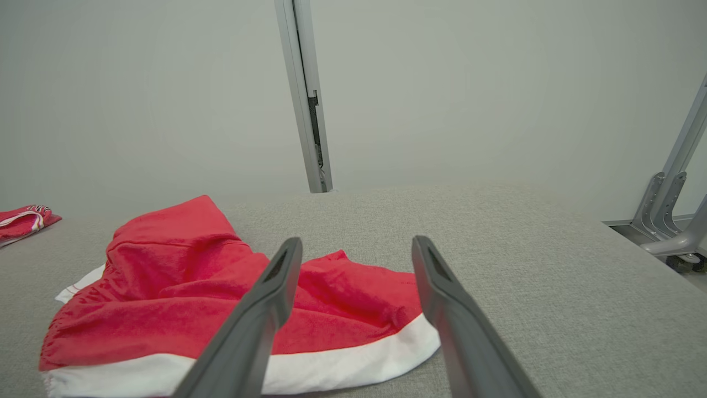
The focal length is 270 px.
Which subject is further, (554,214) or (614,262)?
(554,214)

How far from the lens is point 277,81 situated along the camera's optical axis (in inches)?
25.96

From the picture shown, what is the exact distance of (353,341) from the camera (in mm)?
195

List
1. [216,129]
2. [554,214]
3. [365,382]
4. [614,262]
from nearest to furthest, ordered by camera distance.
[365,382], [614,262], [554,214], [216,129]

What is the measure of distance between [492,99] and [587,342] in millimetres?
660

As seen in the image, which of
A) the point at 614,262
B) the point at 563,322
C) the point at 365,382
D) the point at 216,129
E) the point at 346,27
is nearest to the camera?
the point at 365,382

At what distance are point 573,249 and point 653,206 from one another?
0.863 meters

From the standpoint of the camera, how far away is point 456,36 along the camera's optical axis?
62.4cm

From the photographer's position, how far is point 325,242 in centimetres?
32.2

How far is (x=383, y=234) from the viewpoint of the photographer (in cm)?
33.0

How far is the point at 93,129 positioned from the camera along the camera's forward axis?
699 millimetres

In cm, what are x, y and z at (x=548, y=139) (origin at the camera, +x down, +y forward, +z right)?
(-22.2, 73.7, 53.6)

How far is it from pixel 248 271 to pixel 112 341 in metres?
0.092

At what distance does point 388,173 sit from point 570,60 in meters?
0.521

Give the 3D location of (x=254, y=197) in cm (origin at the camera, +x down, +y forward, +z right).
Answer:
(-6.6, 79.0, -28.8)

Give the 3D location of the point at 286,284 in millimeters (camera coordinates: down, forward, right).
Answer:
(21, 90, -22)

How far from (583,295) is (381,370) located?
0.192m

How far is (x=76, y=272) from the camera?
1.167ft

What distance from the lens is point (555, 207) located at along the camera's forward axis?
0.354 m

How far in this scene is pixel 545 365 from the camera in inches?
7.23

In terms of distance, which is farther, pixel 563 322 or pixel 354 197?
pixel 354 197

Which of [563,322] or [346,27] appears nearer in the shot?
[563,322]

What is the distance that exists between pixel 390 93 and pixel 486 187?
389mm
